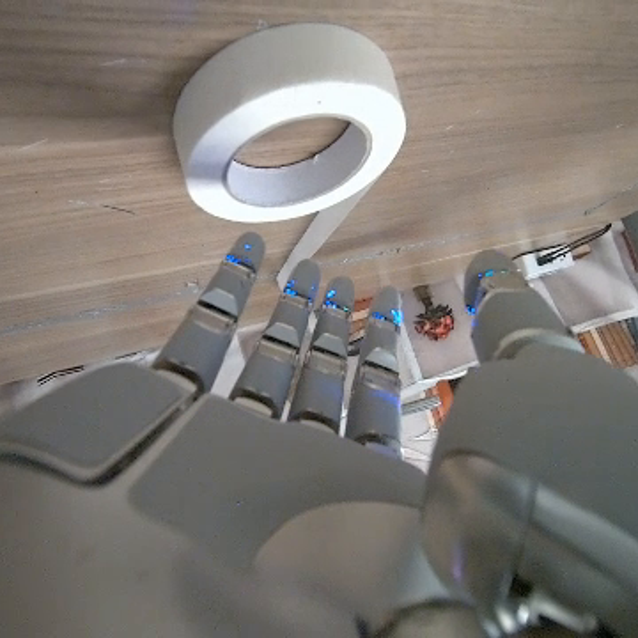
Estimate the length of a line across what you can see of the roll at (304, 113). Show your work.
Physical size ≈ 11.5 cm
Edges: (208, 212), (373, 43)
Size in pixels = sqrt((373 - 208)^2 + (212 - 43)^2) = 236 px
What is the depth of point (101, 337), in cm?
50.1
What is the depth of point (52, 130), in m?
0.170
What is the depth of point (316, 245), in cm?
38.0
